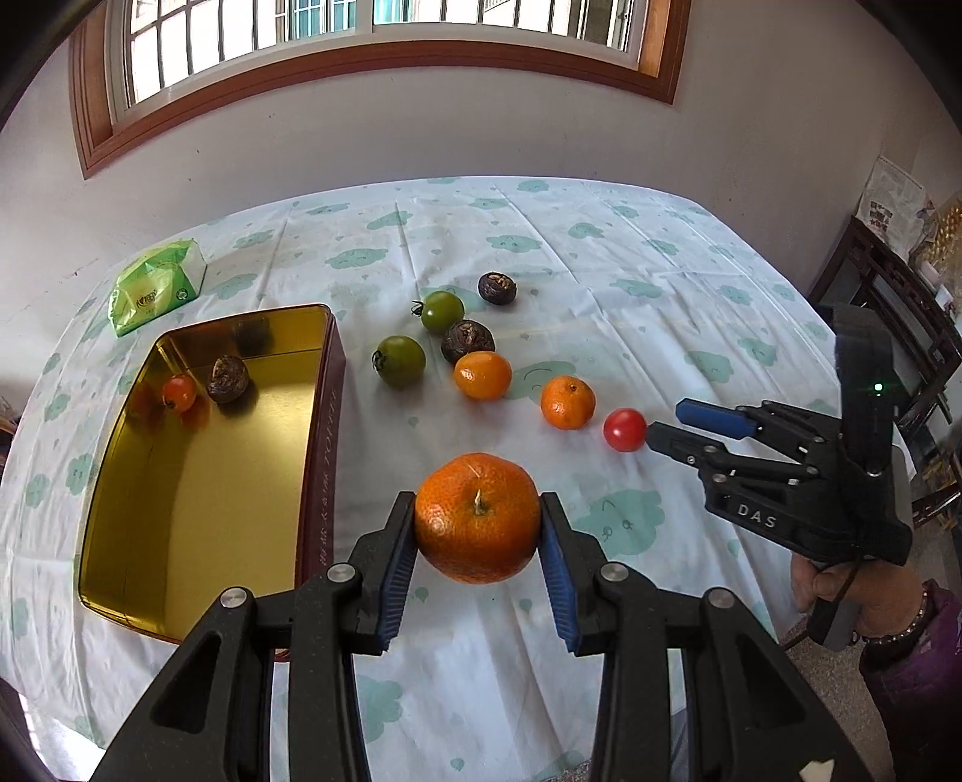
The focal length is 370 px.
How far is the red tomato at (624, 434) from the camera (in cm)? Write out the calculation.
True span ≈ 3.0 cm
Edge pixels: (624, 408), (624, 452)
Span in the image = 452 − 408 = 44 px
Distance from the camera = focal length × true span ÷ span in the image = 370 × 3.0 ÷ 44 = 25.2 cm
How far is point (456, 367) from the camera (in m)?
0.257
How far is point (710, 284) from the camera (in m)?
0.417
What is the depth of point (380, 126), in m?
0.615
